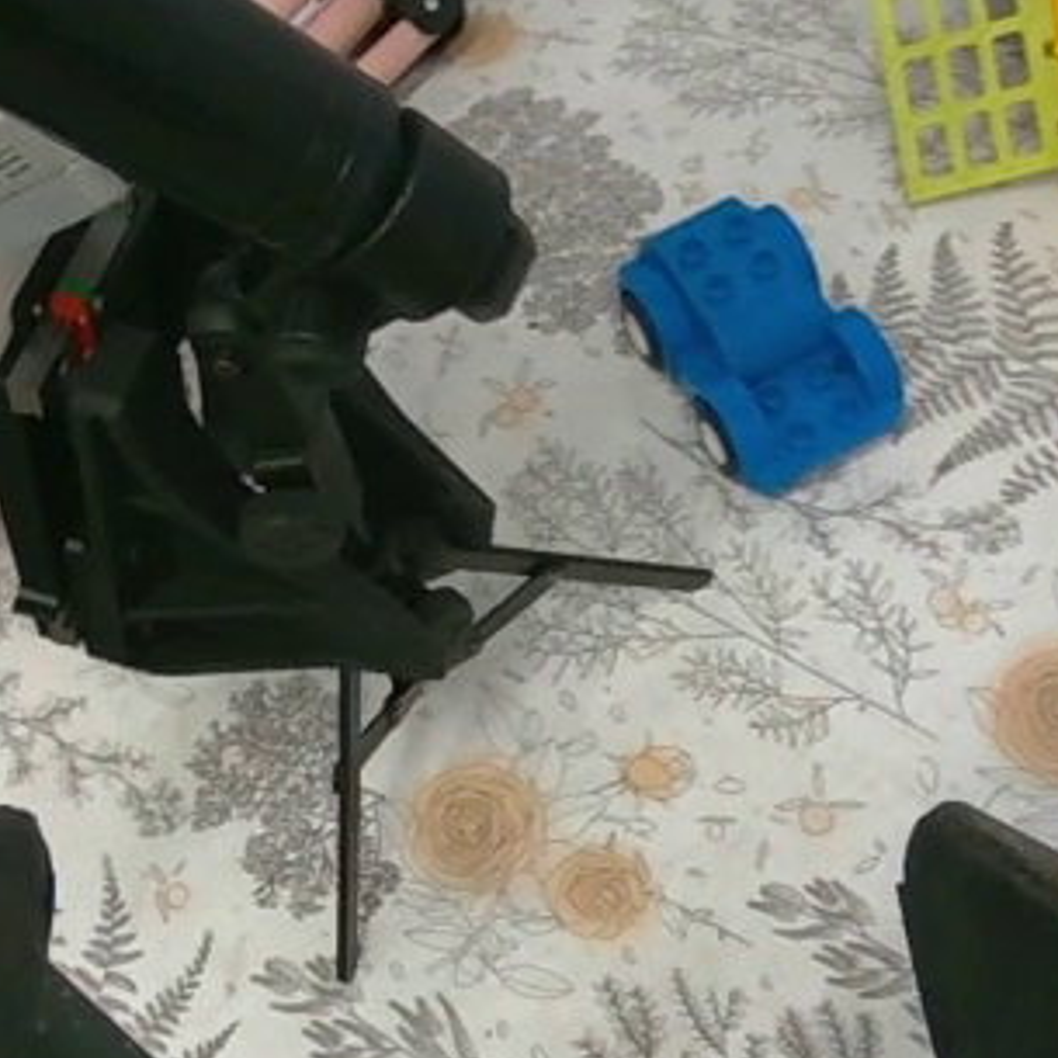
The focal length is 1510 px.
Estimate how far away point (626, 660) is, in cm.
45.2
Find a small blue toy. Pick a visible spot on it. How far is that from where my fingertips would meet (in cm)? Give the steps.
Where the fingertips would meet: pixel (474, 833), depth ≈ 14.9 cm
Small blue toy: pixel (778, 362), depth ≈ 45.7 cm
Ahead = object depth - fingertip depth = 45.7 - 14.9 = 30.8 cm
Right of the fingertips ≈ 9.1 cm
Down from the fingertips ≈ -10.5 cm
Straight-line distance = sqrt(ahead^2 + right^2 + down^2) = sqrt(30.8^2 + 9.1^2 + (-10.5)^2) = 33.8 cm
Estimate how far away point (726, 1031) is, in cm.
40.3
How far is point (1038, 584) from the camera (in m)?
0.439
